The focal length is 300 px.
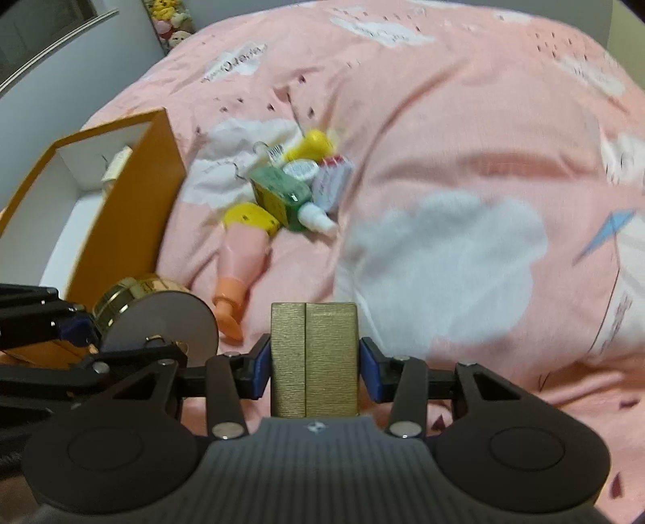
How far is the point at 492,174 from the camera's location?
0.166 m

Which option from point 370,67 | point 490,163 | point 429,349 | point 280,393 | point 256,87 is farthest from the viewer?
point 256,87

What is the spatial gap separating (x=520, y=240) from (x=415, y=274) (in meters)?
0.064

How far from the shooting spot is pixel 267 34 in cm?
48.7

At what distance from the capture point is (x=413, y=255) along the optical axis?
6.86 inches

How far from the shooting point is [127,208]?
23.6 centimetres

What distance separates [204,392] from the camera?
84mm

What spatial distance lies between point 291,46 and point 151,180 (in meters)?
0.393

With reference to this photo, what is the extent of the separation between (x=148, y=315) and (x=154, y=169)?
0.234 metres

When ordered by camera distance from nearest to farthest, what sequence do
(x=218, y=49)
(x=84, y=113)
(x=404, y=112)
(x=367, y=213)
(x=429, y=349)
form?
(x=429, y=349)
(x=367, y=213)
(x=404, y=112)
(x=218, y=49)
(x=84, y=113)

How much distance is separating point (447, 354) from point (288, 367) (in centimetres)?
8.0

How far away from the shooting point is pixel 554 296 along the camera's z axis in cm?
10.5

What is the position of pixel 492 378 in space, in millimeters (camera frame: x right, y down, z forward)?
(49, 31, 72)

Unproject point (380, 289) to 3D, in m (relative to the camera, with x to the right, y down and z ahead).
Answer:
(0.039, 0.012, 0.189)

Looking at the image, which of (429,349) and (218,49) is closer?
(429,349)

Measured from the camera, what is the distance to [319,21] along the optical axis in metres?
0.483

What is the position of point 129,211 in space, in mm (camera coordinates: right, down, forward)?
(-177, -56, 239)

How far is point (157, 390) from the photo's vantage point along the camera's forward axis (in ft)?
0.223

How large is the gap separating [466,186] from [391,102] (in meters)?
0.137

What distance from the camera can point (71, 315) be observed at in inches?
4.40

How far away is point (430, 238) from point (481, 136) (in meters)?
0.091

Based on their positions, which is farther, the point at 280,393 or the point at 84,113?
the point at 84,113

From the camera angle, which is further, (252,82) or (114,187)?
(252,82)
